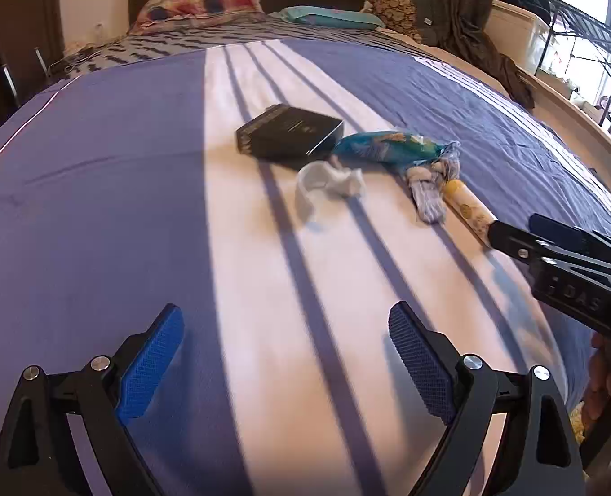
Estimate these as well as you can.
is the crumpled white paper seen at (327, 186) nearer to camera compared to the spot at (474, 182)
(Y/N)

Y.

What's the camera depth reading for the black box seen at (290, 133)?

About 0.210 m.

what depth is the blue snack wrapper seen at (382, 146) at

About 0.205 m.

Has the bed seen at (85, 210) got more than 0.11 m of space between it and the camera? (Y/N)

Y.

